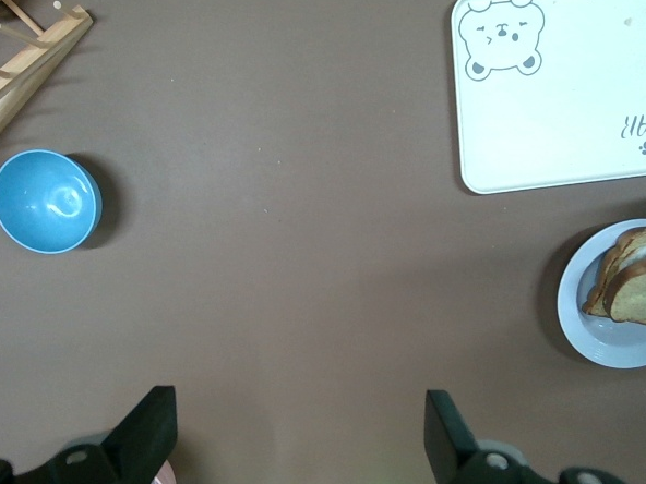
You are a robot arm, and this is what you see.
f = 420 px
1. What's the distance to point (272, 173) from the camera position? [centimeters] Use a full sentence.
The distance between the lens and point (272, 173) is 59.9 centimeters.
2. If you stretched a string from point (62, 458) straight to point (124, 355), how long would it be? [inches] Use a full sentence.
The 3D distance between point (62, 458) and point (124, 355) comes to 23.4 inches.
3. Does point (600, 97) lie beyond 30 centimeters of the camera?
Yep
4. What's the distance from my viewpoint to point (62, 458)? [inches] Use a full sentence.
The distance between the lens and point (62, 458) is 4.1 inches.
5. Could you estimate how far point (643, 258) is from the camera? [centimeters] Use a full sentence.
From the viewpoint of this photo, point (643, 258) is 56.6 centimeters away.
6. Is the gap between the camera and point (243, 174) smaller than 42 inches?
Yep
